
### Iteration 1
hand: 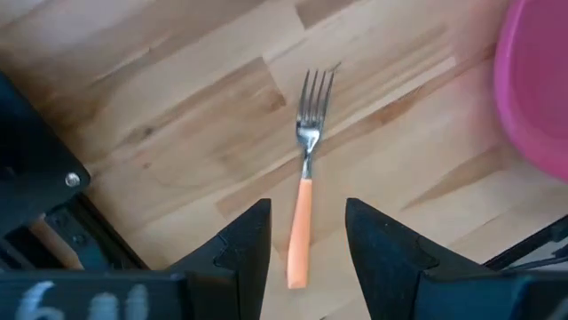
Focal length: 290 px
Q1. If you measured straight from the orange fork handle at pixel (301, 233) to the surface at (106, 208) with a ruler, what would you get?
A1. 17.0 cm.

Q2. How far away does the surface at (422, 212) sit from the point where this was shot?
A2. 29.6 cm.

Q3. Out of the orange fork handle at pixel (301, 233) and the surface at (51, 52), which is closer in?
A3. The surface at (51, 52).


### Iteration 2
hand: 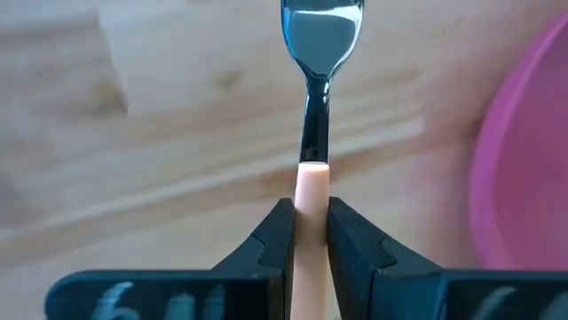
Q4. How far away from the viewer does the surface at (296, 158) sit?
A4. 15.8 cm.


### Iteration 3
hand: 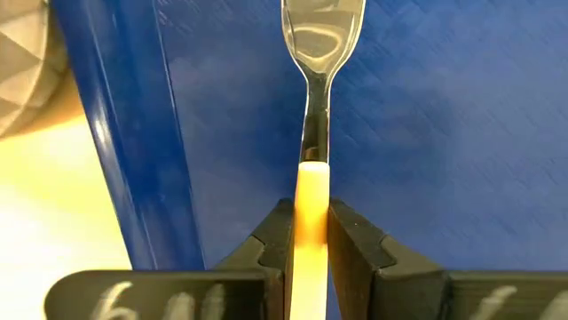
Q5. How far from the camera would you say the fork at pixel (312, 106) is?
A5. 9.2 cm.


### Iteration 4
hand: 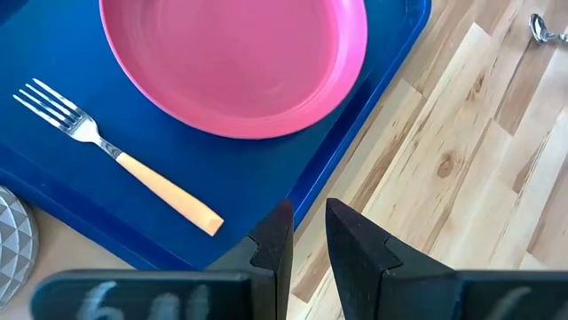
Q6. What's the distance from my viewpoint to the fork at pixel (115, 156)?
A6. 25.7 cm.

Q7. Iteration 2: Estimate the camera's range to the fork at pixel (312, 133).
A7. 9.3 cm.

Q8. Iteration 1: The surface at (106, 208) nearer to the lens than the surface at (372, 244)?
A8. No.


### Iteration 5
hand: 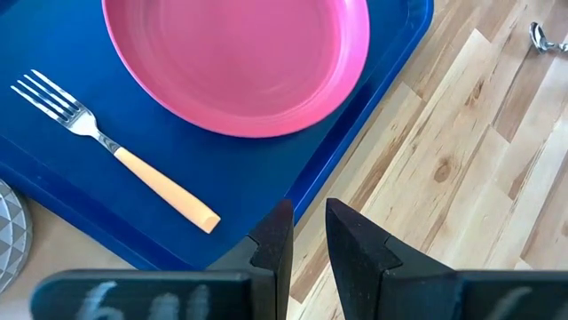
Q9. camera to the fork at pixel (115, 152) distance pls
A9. 25.3 cm.

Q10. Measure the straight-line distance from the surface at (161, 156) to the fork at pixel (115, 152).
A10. 3.8 cm.

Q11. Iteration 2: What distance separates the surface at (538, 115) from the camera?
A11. 18.5 cm.

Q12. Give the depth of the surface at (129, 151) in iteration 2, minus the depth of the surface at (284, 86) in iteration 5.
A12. -15.9 cm.


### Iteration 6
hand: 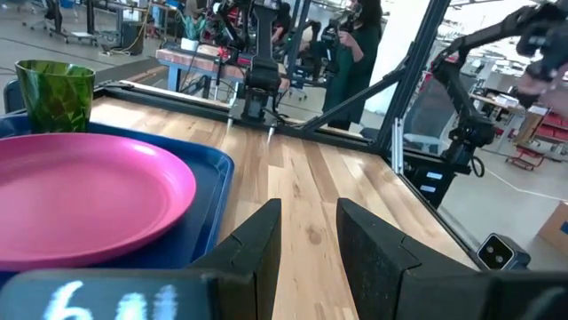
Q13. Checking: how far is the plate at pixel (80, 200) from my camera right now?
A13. 32.4 cm.

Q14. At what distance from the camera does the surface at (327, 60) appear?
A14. 189.9 cm.

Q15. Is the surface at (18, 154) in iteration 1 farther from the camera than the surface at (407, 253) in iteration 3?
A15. Yes.

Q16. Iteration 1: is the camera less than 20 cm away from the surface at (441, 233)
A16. No.

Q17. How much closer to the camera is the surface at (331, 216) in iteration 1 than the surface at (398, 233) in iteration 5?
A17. 5.4 cm.

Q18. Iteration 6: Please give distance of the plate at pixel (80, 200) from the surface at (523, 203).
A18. 454.7 cm.

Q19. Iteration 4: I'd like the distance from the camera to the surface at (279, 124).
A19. 27.5 cm.

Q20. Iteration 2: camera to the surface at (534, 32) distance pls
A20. 17.5 cm.

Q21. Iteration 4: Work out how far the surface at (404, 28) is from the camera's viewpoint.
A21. 35.6 cm.

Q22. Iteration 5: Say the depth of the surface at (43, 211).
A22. 24.4 cm.

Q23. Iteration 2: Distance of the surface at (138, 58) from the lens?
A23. 13.3 cm.

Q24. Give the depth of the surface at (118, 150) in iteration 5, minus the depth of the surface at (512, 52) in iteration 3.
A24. 15.3 cm.

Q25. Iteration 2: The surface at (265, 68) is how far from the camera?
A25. 14.6 cm.

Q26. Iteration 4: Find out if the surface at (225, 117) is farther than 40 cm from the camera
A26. No.

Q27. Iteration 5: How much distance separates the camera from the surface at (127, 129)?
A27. 26.6 cm.

